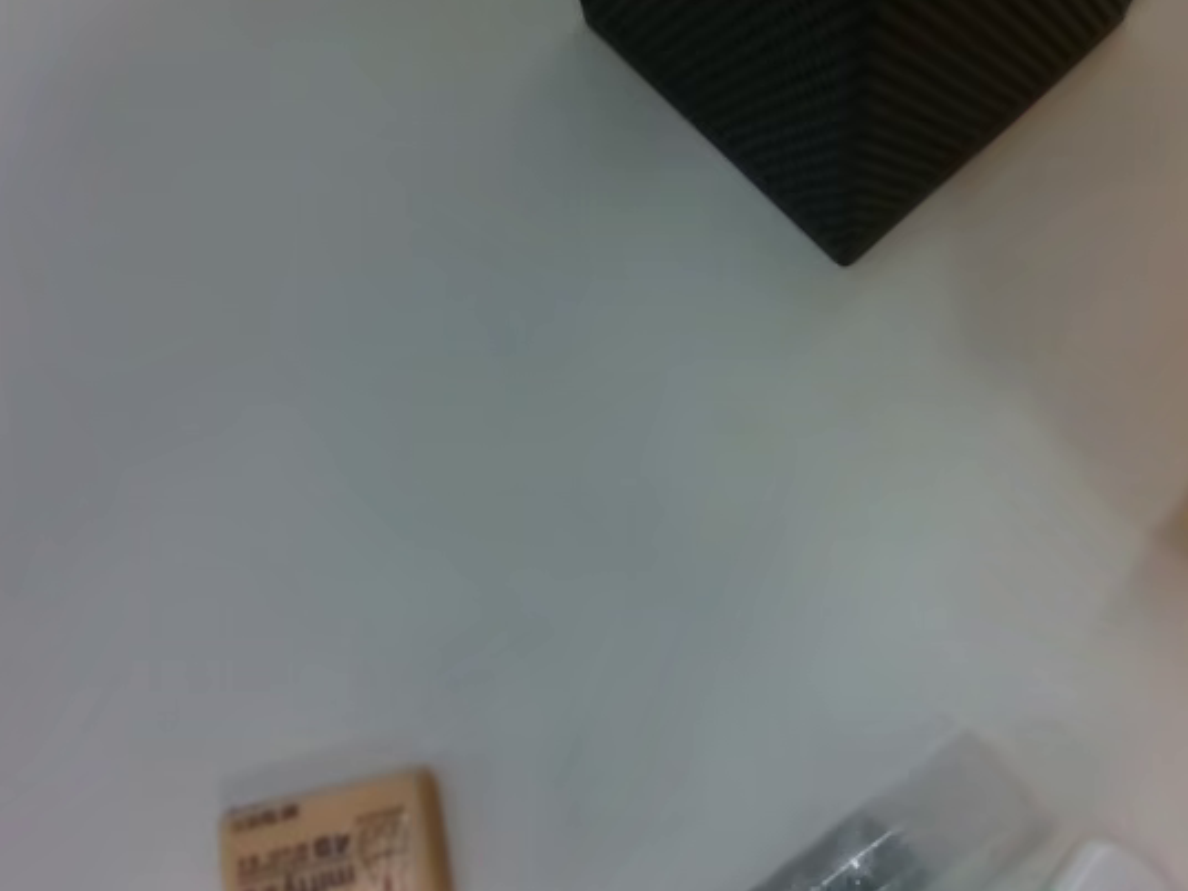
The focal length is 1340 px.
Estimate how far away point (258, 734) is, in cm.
22.1
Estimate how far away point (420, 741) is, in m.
0.220
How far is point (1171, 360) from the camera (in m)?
0.230
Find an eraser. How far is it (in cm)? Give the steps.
Location: (349, 861)
Opposite edges: (225, 887), (444, 839)
Size in pixels = √((444 − 225)² + (887 − 839)²) = 224 px
True size ≈ 3.3 cm
Depth = focal length × true size / size in pixels = 1340 × 3.3 / 224 = 19.7 cm
